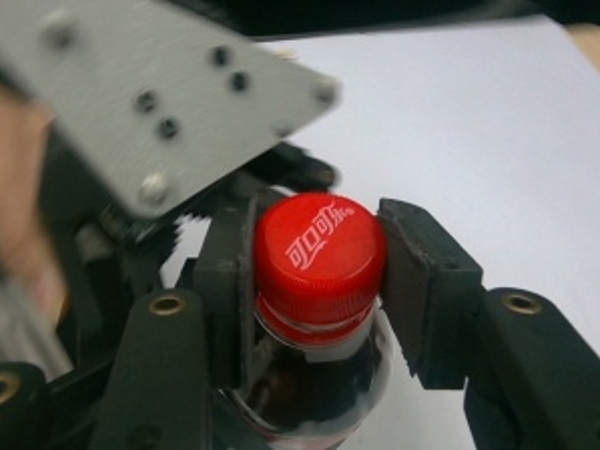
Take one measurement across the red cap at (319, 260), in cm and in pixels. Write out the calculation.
True size ≈ 3.4 cm
Edges: (319, 193), (319, 342)
Apparent size = 342 − 193 = 149 px
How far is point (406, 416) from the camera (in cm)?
28.3
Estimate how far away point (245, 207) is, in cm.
10.3
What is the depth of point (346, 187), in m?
0.384
